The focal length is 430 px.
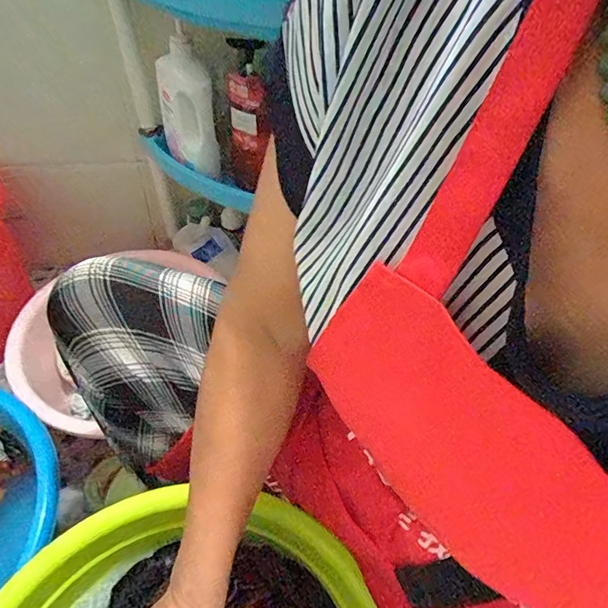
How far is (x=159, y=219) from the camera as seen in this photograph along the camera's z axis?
1.133 metres

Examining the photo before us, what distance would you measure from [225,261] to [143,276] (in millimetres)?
581

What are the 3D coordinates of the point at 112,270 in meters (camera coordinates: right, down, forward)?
(-0.183, -0.032, 0.417)

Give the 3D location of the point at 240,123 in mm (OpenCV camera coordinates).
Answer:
(-100, -282, 679)

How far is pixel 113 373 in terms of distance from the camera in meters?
0.415

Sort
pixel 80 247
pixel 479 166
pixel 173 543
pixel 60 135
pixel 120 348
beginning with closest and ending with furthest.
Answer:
pixel 479 166 → pixel 120 348 → pixel 173 543 → pixel 60 135 → pixel 80 247

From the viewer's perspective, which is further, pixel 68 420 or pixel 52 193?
pixel 52 193

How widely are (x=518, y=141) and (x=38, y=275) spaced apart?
109.5 centimetres

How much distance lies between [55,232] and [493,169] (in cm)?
102.4

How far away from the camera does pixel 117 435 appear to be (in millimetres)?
496

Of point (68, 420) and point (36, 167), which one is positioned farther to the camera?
point (36, 167)

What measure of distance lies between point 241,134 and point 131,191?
411 mm

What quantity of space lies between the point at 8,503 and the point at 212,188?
0.603m

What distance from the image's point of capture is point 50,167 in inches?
32.14

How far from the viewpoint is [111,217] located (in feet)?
3.418

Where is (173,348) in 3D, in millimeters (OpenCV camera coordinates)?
(-124, 42, 414)

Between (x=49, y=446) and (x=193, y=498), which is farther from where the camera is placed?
(x=49, y=446)

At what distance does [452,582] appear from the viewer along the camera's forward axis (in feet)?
0.995

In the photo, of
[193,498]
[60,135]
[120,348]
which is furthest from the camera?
[60,135]

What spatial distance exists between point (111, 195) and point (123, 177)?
0.221 feet

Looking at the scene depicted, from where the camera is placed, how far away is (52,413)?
2.162 feet

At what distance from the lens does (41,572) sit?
0.396 meters

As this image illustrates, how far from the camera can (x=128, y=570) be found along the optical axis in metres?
0.460
